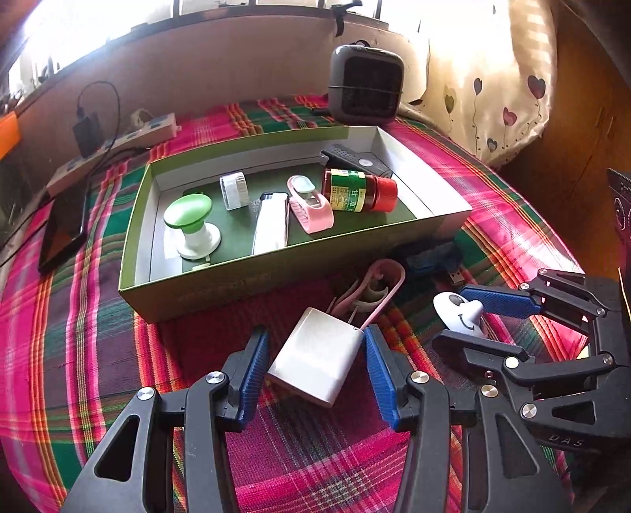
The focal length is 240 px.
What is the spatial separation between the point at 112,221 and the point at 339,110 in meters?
0.33

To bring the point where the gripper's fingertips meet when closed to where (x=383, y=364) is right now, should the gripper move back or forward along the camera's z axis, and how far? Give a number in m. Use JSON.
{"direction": "back", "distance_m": 0.045}

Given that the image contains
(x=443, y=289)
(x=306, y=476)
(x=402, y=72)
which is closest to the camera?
(x=306, y=476)

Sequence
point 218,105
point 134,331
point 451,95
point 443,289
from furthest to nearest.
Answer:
1. point 451,95
2. point 218,105
3. point 443,289
4. point 134,331

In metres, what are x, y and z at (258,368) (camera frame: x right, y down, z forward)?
(-0.023, 0.041, 0.091)

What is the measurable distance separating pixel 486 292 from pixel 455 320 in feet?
0.12

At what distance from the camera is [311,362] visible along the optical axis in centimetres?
10.1

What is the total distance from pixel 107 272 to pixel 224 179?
12.0 cm

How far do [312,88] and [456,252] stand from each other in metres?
0.47

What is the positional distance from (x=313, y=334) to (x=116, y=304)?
0.14 meters

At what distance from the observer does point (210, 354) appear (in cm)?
11.7

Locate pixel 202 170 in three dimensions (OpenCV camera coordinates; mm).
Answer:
(-106, -92, 199)

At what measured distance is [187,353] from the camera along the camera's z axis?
115mm

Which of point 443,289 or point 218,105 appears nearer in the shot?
point 443,289

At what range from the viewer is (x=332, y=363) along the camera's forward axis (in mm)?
101

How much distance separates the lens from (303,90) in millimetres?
415

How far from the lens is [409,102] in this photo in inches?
18.73

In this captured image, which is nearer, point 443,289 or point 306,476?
point 306,476

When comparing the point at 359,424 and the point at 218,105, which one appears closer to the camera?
the point at 359,424

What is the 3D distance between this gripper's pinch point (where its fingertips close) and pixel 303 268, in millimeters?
35

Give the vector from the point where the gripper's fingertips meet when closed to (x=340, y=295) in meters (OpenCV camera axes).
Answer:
(0.015, -0.018, 0.015)

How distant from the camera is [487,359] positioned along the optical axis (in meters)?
0.09

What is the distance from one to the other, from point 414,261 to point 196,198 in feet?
0.49

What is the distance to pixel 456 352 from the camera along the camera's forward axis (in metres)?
0.11

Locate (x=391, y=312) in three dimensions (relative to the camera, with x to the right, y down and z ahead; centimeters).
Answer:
(4.7, 2.7, 14.1)

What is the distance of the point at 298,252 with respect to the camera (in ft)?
0.39

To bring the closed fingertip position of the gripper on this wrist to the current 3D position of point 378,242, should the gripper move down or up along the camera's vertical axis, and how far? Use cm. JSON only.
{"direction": "up", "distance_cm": 5.0}
